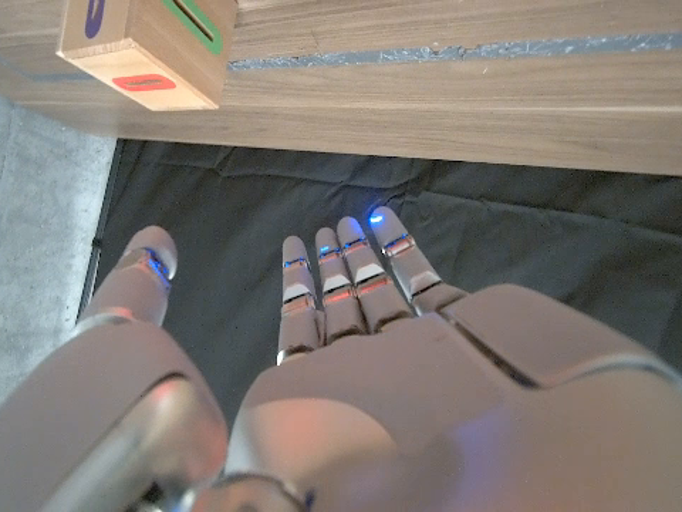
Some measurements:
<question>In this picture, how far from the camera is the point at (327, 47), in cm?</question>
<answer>about 32.2 centimetres</answer>
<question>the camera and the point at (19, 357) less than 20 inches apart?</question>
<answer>no</answer>
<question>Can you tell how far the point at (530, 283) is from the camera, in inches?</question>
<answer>about 21.7 inches</answer>
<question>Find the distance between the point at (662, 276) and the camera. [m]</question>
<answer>about 0.516 metres</answer>
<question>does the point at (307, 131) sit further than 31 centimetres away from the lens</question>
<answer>yes</answer>
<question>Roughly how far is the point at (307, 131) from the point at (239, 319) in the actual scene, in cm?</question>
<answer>about 37.9 centimetres</answer>
